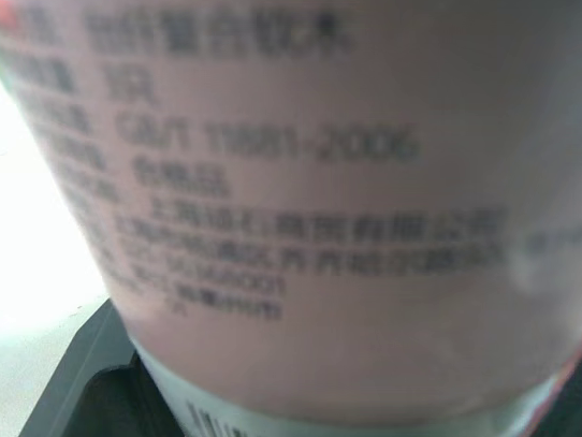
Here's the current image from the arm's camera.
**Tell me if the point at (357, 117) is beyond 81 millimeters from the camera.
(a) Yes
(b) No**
(b) No

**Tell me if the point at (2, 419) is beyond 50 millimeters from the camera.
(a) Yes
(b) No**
(a) Yes

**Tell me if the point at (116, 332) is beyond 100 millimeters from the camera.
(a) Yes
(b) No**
(b) No

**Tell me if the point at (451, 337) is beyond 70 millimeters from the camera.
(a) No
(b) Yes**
(a) No

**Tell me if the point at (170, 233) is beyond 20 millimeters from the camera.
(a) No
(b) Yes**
(b) Yes

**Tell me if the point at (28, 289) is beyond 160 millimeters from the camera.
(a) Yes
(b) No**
(b) No

